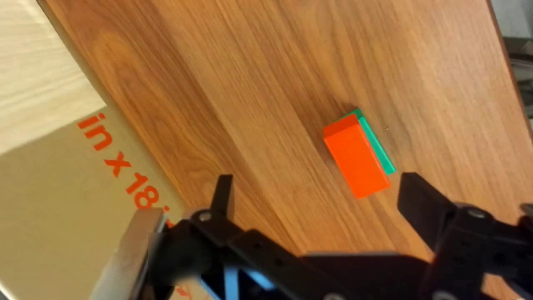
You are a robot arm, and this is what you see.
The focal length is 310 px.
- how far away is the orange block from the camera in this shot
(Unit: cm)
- 27 cm
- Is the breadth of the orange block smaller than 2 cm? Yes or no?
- No
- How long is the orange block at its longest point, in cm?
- 7 cm
